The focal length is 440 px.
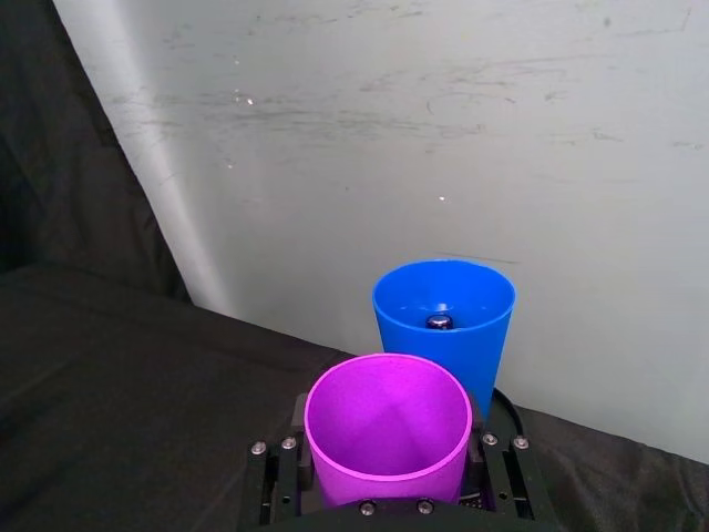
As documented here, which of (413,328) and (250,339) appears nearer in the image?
(413,328)

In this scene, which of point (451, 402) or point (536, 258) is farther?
point (536, 258)

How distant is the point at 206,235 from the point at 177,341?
498 millimetres

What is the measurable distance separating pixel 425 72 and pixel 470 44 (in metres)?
0.062

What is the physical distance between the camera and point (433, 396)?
139 millimetres

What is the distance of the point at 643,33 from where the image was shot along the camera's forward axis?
1.376ft

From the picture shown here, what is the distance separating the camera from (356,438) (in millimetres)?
147

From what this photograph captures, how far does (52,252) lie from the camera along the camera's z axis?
759 millimetres

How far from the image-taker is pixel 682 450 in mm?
646

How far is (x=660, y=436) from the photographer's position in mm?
650

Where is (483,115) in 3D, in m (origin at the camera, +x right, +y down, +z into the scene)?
(0.159, -0.185, 0.531)

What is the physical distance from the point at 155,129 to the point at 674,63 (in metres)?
0.814

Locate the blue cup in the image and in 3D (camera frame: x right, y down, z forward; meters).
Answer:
[447, 321], at (0.048, 0.028, 0.223)

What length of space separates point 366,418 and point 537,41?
1.555 ft

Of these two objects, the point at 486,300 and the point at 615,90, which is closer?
the point at 486,300

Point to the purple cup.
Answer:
(384, 426)

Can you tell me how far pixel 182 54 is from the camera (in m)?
0.713

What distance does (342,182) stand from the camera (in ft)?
2.251

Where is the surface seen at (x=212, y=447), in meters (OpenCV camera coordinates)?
(-0.115, 0.147, 0.354)
